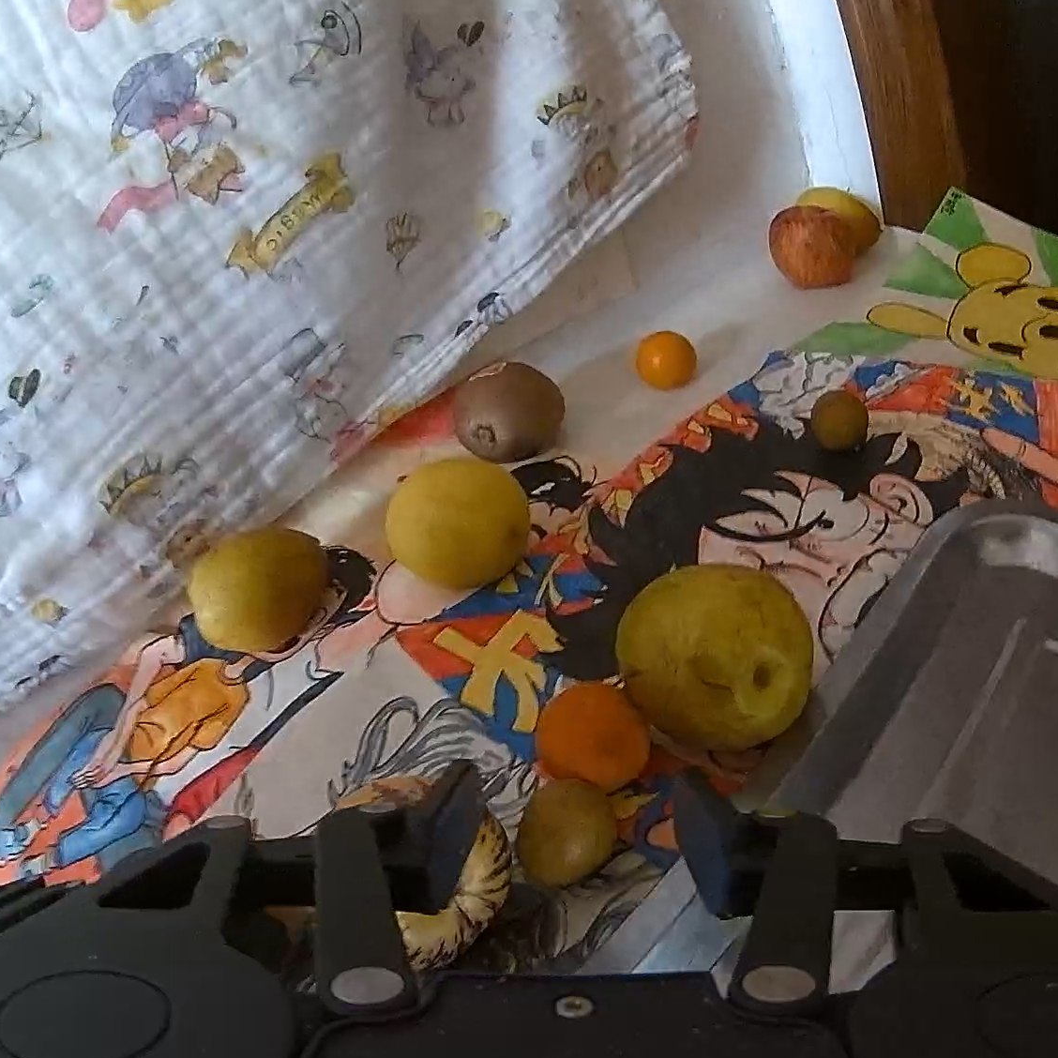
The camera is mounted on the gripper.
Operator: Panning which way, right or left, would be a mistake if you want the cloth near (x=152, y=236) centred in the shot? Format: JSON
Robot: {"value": "right"}
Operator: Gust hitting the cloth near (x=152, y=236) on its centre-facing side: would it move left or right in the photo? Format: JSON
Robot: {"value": "left"}
